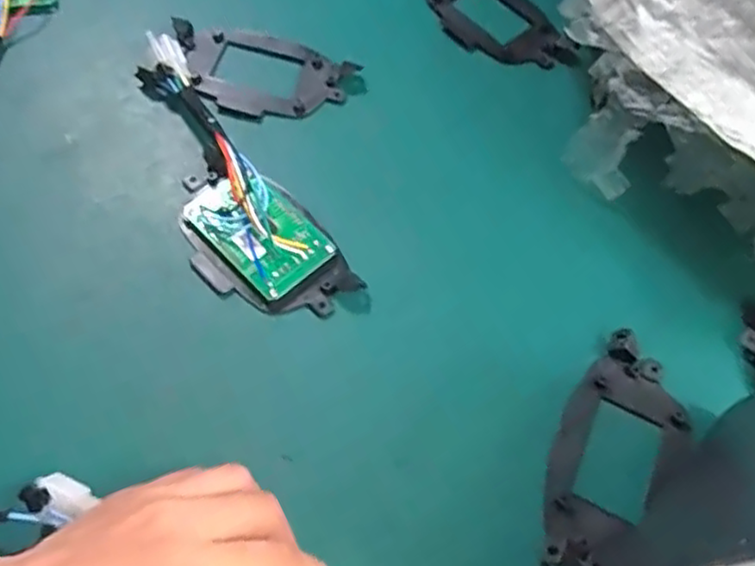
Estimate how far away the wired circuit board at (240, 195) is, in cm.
39.4
